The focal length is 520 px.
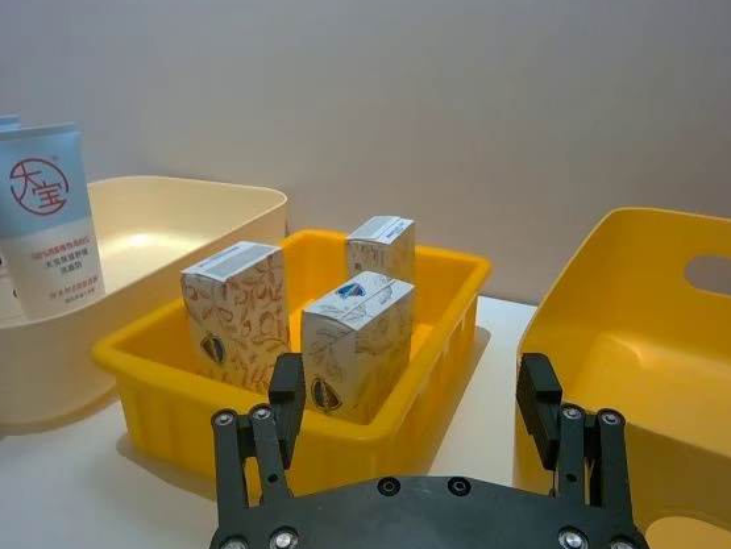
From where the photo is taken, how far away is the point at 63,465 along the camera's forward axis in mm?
307

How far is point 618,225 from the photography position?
1.290ft

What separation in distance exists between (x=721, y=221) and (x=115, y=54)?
2.120ft

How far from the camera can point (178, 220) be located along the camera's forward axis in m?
0.63

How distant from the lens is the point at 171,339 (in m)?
0.34

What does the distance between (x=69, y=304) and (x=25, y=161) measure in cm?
10.3

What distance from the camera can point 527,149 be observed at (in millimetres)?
458

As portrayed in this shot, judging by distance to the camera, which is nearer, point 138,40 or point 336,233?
point 336,233

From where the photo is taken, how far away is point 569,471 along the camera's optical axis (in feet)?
0.44

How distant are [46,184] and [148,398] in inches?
6.85

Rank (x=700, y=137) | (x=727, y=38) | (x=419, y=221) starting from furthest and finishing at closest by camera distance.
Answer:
(x=419, y=221) > (x=700, y=137) > (x=727, y=38)

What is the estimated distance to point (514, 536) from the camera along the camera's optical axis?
10.6cm

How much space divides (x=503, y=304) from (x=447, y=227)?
9.5cm

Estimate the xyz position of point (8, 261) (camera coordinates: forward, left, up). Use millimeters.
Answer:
(355, 241, 9)

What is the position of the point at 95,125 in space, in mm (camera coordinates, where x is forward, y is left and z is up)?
(669, 347, 192)

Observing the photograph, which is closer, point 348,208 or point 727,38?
point 727,38

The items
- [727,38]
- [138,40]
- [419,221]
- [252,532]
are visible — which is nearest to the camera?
[252,532]

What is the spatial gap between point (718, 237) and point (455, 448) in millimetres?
255

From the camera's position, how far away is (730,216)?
410 millimetres

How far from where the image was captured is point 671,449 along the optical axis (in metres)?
0.16

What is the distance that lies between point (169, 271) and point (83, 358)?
0.271 ft

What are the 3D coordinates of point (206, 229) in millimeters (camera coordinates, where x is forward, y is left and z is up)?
(624, 190, 54)
